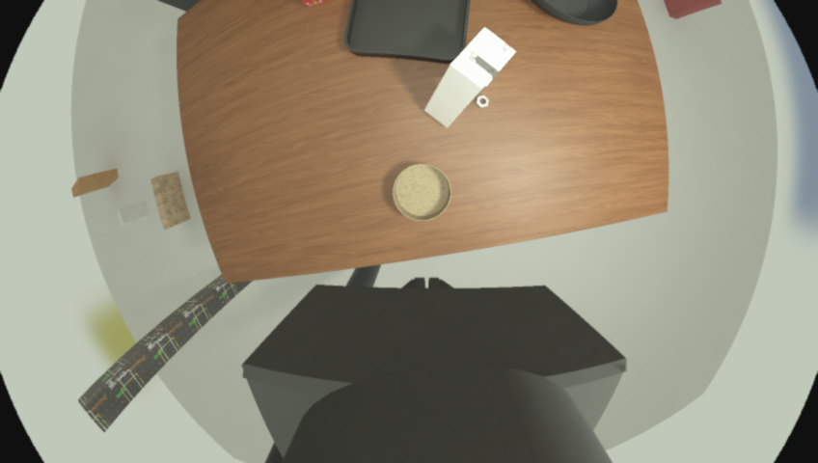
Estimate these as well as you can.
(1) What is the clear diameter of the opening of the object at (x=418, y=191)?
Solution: 9.6 cm.
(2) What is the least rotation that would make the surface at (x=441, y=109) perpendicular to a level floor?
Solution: 23 deg.
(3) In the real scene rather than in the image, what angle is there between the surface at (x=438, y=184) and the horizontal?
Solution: 0 deg.
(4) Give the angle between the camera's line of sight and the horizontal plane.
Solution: 72 deg.
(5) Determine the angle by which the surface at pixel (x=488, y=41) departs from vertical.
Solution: 90 deg.
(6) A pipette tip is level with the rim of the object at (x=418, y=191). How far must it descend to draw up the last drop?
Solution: 2.7 cm.
